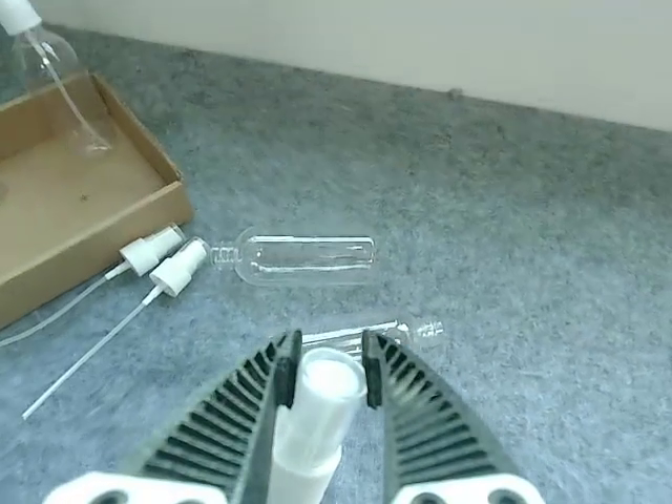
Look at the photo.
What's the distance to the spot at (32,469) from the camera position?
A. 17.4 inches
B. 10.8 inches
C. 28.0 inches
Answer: B.
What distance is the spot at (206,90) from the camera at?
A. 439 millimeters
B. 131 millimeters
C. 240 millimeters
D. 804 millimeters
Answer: A.
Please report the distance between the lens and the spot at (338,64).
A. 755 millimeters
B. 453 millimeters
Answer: B.
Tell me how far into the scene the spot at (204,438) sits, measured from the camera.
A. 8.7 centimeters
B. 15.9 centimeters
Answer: A.
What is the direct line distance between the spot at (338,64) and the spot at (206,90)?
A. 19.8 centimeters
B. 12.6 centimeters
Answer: B.
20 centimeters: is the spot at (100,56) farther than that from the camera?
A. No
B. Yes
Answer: B.
